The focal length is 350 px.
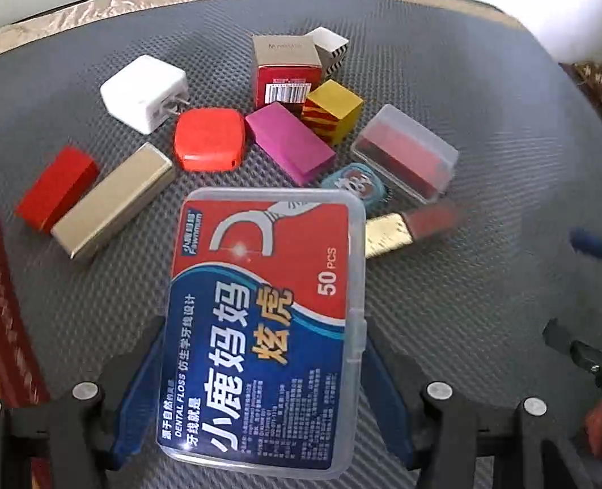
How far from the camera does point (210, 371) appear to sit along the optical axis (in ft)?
0.313

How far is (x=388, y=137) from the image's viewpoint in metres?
0.217

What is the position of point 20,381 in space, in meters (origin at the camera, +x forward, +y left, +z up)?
(0.114, 0.127, -0.067)

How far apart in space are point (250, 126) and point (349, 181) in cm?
7.0

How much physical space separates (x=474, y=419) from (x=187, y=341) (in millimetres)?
82

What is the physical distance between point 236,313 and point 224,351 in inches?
0.47

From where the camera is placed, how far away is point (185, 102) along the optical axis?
21.3cm

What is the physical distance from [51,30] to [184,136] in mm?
235

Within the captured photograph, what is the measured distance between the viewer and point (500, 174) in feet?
0.818

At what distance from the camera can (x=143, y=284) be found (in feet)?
0.556

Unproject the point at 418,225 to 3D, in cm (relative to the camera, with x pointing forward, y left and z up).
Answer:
(20.0, -7.0, 1.1)

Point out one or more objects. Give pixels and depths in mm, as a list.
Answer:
- white charger (146,101): 186 mm
- orange-red case (211,140): 195 mm
- grey worktop (466,290): 203 mm
- gold bar (115,203): 169 mm
- dental floss box (268,336): 98 mm
- gold-and-red tube (410,228): 198 mm

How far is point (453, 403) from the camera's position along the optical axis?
2.90 inches

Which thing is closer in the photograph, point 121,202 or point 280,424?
point 280,424

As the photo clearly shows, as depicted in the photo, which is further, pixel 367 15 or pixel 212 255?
pixel 367 15

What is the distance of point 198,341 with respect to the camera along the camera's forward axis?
9.8 centimetres

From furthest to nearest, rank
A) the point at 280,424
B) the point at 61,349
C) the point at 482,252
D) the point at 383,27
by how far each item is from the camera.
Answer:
the point at 383,27
the point at 482,252
the point at 61,349
the point at 280,424

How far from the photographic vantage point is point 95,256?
16.9 cm
